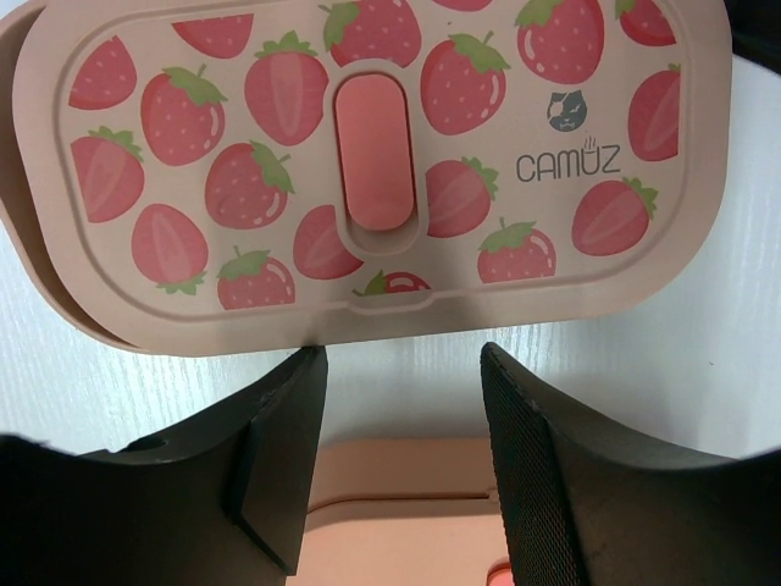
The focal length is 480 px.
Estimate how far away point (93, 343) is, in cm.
18.9
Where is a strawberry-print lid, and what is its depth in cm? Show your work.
Pixel: (568, 121)
Edges: (29, 177), (724, 177)
Span in the image = 724 - 29 = 695 px
Real span ≈ 18.4 cm
Depth = focal length · real span / span in the image = 480 · 18.4 / 695 = 12.7 cm
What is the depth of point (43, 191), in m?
0.126
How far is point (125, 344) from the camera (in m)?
0.142
